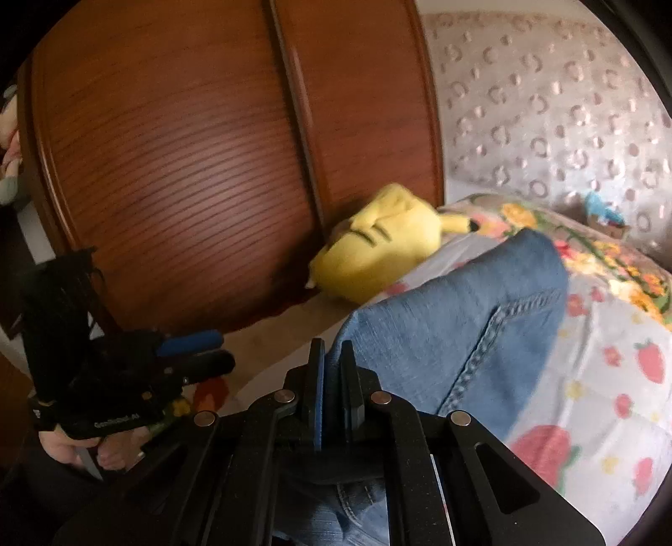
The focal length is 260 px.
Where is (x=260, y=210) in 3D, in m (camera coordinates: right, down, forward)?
(-0.192, -0.190, 0.690)

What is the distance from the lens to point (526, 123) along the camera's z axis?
1.152 meters

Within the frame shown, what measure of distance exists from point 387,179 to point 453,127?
1.373 meters

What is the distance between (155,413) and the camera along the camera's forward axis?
0.112 metres

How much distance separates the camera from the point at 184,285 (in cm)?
62.1

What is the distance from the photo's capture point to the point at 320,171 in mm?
712

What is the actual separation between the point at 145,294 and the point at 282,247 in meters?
0.430

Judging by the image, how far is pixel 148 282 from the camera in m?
0.552

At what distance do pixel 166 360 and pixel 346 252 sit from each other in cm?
45.9

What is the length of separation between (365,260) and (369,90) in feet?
2.031

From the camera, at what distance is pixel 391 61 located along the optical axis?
27.41 inches

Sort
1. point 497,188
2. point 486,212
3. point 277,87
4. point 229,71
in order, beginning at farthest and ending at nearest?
point 497,188, point 486,212, point 277,87, point 229,71

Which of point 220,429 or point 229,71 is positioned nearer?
point 220,429

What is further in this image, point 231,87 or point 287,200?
point 287,200

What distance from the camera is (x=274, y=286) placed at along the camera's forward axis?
31.83 inches

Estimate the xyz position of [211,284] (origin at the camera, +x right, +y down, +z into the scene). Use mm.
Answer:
(-330, 18, 672)

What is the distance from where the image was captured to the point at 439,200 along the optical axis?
118.0cm

